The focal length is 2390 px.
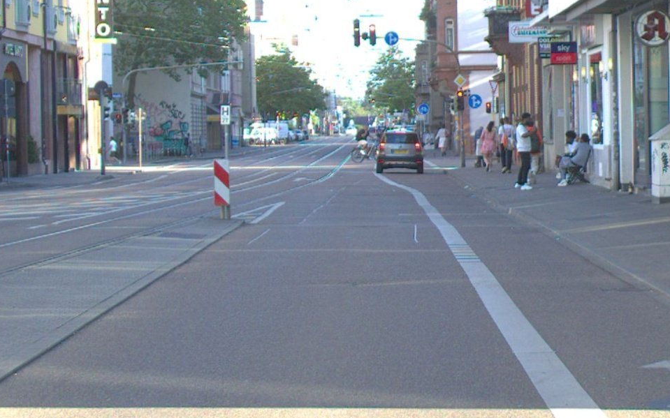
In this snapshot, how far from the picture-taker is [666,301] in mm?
20546

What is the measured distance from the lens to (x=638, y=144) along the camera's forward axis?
4944cm

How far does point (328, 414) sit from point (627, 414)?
1535 mm

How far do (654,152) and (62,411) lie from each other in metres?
37.5

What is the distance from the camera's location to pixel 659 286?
22.3m

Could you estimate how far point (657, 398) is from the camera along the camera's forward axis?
12902 mm

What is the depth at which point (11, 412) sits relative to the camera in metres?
12.7

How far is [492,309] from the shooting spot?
1948cm

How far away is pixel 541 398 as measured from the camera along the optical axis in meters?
13.0

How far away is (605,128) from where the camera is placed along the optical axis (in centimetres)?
5856

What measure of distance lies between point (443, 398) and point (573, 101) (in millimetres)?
56087

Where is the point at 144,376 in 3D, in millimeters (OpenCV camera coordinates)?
(-1150, 1004, 14516)

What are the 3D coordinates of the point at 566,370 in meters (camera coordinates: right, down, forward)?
(1.41, 0.98, 14.51)

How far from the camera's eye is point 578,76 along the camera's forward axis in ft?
225

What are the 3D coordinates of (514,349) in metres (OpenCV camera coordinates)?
(1.20, 0.93, 15.95)
